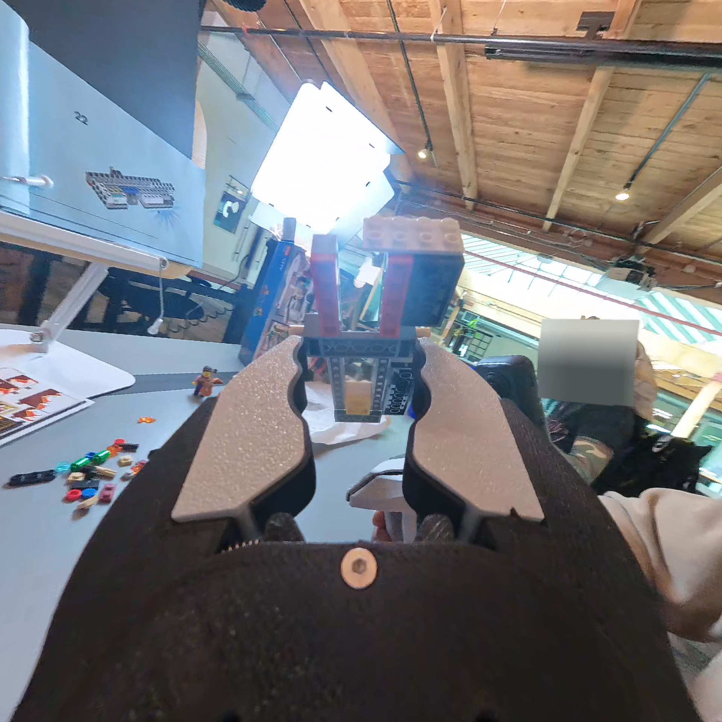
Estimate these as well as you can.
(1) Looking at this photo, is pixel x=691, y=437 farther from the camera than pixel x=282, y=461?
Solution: yes
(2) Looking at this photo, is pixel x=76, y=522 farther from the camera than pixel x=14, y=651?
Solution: yes
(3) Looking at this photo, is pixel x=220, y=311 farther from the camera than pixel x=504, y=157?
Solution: no
